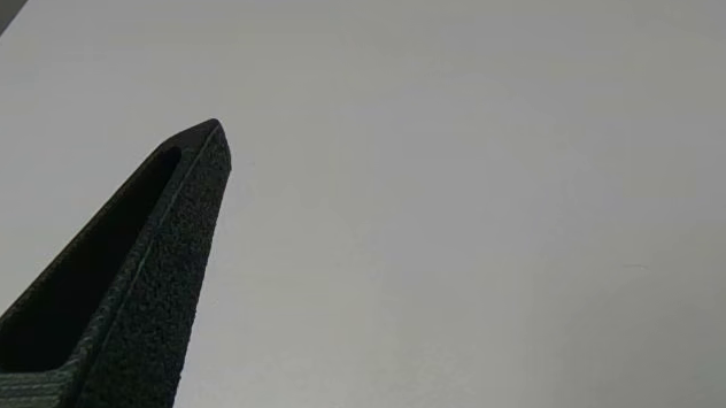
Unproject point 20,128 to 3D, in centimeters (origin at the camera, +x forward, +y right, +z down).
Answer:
(37.9, -16.2, -3.7)

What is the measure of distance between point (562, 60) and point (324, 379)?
184mm

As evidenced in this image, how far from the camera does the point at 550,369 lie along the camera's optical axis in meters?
0.236

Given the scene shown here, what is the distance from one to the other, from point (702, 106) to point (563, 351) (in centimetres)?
13.3

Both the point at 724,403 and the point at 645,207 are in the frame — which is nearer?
the point at 724,403

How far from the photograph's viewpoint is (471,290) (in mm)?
263

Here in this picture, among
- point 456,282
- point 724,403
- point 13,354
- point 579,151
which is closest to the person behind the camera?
point 13,354

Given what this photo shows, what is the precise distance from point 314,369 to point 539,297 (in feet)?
0.264

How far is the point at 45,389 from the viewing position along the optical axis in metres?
0.076

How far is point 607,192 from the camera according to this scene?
279 mm

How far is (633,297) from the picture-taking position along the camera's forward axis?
0.246m

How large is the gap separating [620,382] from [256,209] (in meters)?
0.159

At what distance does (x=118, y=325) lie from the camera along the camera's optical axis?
8.5 centimetres

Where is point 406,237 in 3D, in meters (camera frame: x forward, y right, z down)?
(0.285, 0.017, 0.012)

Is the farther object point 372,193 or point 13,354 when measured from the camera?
point 372,193

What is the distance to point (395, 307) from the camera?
26.5 cm

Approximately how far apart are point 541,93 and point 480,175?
55mm

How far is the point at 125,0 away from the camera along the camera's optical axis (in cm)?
44.5

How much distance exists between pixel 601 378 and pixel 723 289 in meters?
0.055

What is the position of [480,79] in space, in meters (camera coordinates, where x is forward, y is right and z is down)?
(0.338, 0.055, -0.058)

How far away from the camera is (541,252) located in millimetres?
267

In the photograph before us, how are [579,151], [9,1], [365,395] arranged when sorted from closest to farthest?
[365,395], [579,151], [9,1]

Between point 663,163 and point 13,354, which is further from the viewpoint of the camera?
point 663,163
